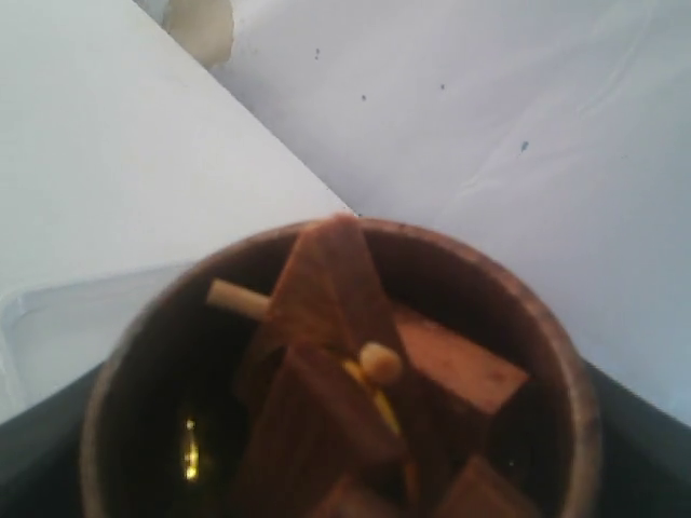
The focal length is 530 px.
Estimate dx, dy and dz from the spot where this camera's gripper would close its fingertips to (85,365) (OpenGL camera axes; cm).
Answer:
(-15.4, -4.3, -19.7)

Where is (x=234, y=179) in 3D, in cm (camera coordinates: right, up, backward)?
(-10.4, 5.3, -50.2)

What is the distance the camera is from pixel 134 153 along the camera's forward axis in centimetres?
46.2

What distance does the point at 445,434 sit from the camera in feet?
0.247

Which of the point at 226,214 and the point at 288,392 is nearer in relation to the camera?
the point at 288,392

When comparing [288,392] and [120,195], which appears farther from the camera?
[120,195]

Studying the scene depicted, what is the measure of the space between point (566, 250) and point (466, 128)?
153mm

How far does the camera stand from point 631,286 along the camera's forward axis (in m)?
0.499

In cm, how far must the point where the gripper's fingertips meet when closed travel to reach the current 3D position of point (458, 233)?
46.9

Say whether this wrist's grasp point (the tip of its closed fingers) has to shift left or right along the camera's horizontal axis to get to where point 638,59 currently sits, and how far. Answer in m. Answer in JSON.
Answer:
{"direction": "right", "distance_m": 0.237}

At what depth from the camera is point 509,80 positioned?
1.627ft

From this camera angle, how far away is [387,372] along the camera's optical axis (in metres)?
0.079

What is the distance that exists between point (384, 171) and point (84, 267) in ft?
1.093

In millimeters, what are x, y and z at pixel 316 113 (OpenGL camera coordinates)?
(-32, 141, -614)

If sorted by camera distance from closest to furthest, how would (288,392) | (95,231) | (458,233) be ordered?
(288,392) < (95,231) < (458,233)

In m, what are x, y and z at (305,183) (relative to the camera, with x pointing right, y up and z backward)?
(-0.041, 0.054, -0.554)

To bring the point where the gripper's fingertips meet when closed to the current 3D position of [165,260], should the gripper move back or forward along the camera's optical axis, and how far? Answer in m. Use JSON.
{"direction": "forward", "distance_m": 0.274}

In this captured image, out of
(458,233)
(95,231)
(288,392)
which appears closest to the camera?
(288,392)

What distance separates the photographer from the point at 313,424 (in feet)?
0.247

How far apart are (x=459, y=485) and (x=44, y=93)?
507 millimetres

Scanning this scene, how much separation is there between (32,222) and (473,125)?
38.9 cm

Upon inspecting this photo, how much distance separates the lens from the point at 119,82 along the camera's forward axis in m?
0.522

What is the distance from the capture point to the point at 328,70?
59.1cm

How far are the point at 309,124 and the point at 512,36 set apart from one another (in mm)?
243

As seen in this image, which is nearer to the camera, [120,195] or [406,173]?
[120,195]

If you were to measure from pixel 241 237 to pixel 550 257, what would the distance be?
0.302 m

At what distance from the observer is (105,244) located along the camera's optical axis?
1.255ft
